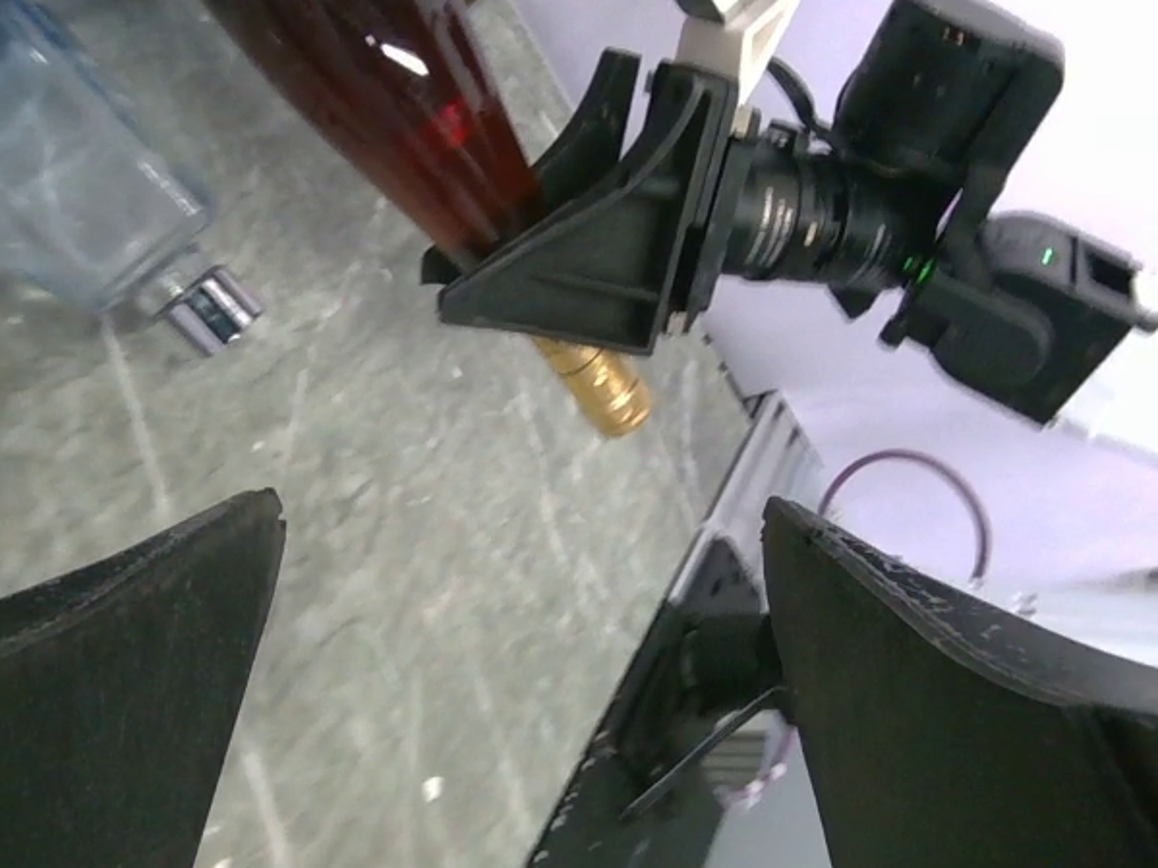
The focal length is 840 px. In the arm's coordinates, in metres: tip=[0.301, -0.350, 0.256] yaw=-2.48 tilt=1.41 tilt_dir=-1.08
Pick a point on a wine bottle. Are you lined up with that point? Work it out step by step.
Wine bottle: at (341, 14)
Spot straight below the gripper: (48, 658)
Gap right in the image ≈ -0.016 m, ignoring height (the point only appears right of the landing spot because of the viewpoint)
Gap up in the image ≈ 0.171 m
Image right, in the arm's axes = (cos(yaw), sin(yaw)) = (cos(-2.48), sin(-2.48)) = (-0.789, -0.614)
Image up, in the arm's axes = (-sin(yaw), cos(yaw)) = (0.614, -0.789)
Move = gap right × image right + gap up × image up = -0.016 × (-0.789, -0.614) + 0.171 × (0.614, -0.789) = (0.118, -0.125) m
New position = tip + move = (0.301, -0.350) + (0.118, -0.125) = (0.419, -0.475) m
Length of the move = √(0.118² + (-0.125)²) = 0.172 m
Lined up (within 0.02 m)? 0.172 ≥ 0.02, so no
